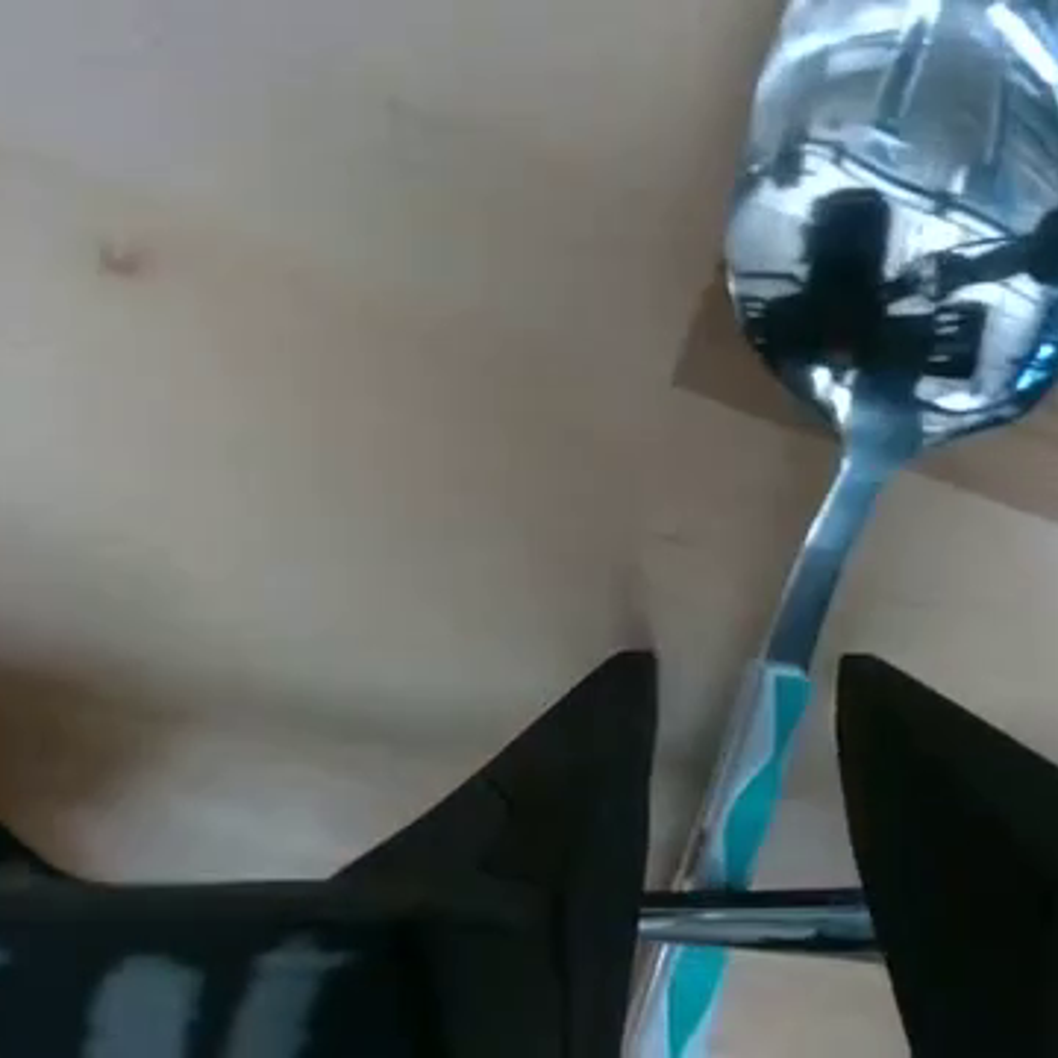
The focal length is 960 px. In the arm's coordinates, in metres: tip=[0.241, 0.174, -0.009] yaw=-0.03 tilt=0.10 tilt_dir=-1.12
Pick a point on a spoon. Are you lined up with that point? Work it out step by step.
Spoon: pixel (936, 207)
Going straight down, the gripper lands at: (747, 697)
Gap right in the picture: about 0.012 m
Gap up in the picture: about 0.054 m
Picture right, in the arm's axes = (cos(yaw), sin(yaw)) = (cos(-0.03), sin(-0.03)) = (1.000, -0.030)
Picture up, in the arm's axes = (-sin(yaw), cos(yaw)) = (0.030, 1.000)
Move = gap right * picture right + gap up * picture up = 0.012 * (1.000, -0.030) + 0.054 * (0.030, 1.000) = (0.014, 0.054) m
Target = tip + move = (0.241, 0.174) + (0.014, 0.054) = (0.255, 0.228) m
Length of the move = sqrt(0.014^2 + 0.054^2) = 0.056 m
Lined up (within 0.02 m)? 0.056 >= 0.02, so no
